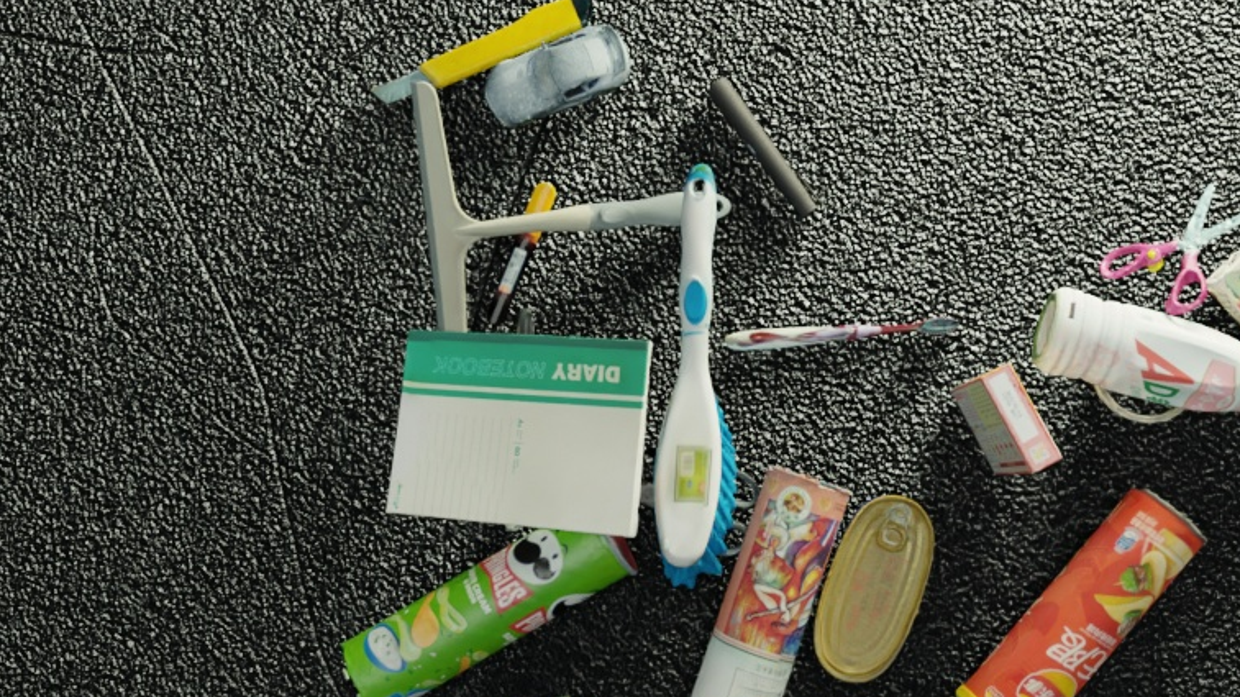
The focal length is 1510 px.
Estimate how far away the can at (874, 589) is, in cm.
117.6
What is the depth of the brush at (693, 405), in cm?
116.6
